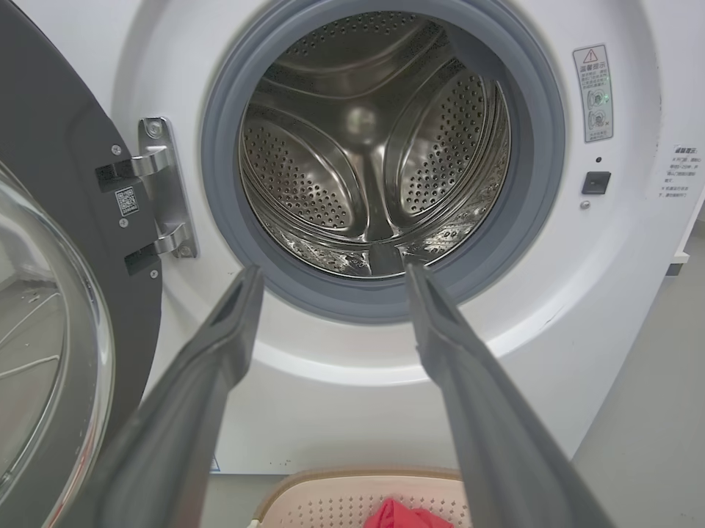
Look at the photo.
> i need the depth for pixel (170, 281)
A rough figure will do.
383 millimeters.
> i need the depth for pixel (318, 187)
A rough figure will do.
756 millimeters.
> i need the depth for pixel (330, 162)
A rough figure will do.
728 millimeters.
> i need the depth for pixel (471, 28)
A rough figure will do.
280 millimeters.
